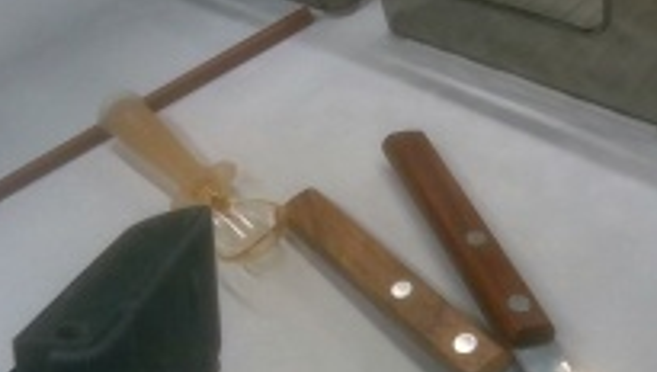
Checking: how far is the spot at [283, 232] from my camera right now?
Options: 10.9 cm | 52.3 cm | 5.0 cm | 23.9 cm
23.9 cm
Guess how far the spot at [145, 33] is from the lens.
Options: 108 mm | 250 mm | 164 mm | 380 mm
380 mm
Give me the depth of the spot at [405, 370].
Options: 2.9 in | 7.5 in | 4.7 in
7.5 in
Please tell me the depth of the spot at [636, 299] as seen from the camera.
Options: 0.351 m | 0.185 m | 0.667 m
0.185 m
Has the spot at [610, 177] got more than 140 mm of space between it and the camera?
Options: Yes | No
Yes
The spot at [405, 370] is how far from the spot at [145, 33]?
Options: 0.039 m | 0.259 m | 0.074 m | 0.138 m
0.259 m
